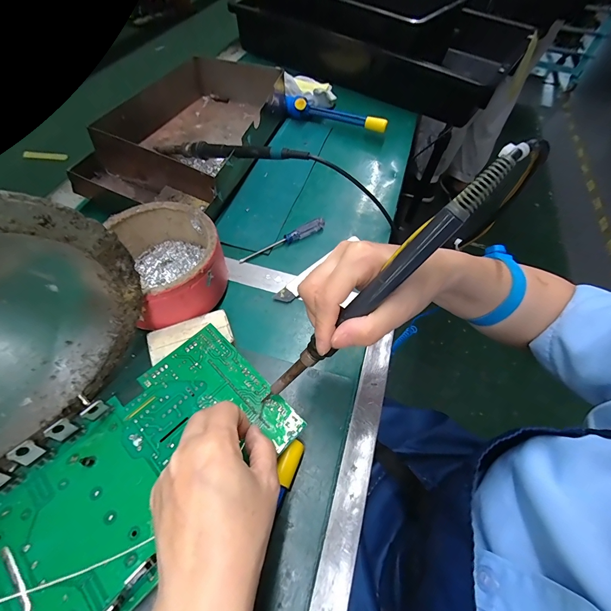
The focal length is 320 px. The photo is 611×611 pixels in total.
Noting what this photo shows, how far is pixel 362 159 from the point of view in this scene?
512 millimetres

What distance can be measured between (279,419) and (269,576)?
10.4 cm

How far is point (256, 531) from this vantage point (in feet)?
0.54

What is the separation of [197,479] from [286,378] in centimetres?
9.2

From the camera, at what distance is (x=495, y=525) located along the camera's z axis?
211 millimetres

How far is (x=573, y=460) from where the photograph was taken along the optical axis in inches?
8.05

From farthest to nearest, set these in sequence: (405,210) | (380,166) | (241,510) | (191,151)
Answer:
(405,210)
(380,166)
(191,151)
(241,510)

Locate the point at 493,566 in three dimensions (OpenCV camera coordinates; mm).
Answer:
(113, 156, 191)

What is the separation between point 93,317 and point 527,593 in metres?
0.34

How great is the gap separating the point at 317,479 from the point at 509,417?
3.359ft

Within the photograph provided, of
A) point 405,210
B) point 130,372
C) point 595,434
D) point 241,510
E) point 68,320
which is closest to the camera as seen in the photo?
point 241,510

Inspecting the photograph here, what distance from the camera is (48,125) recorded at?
475mm

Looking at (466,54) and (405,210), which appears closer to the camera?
(466,54)

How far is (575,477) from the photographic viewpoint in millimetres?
196

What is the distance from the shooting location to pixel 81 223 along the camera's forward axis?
18.6cm

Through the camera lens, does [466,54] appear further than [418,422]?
Yes

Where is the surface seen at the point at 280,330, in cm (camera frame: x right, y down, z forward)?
(-2.6, 2.6, 33.4)

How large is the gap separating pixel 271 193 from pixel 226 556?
0.40m

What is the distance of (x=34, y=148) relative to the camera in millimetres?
469

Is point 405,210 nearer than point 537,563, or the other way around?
point 537,563

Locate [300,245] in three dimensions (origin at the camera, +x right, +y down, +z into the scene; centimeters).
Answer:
(-0.6, -7.4, 39.8)

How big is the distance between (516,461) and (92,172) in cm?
53.0

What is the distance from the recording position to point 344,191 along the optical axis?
444 millimetres
